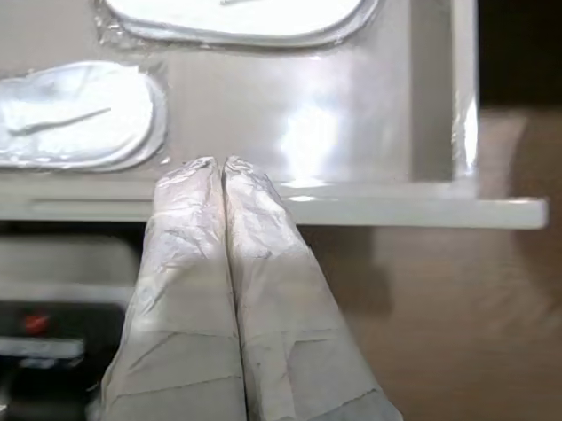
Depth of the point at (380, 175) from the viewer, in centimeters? Estimated at 58.2 centimeters.
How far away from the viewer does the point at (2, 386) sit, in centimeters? Maybe 75.4 centimeters.
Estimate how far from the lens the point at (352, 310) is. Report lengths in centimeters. Somewhere near 95.5 centimeters.
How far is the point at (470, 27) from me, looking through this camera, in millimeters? About 443 millimeters from the camera.
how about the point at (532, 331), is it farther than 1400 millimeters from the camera No.
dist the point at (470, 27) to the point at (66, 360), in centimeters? I'd say 59.4 centimeters.
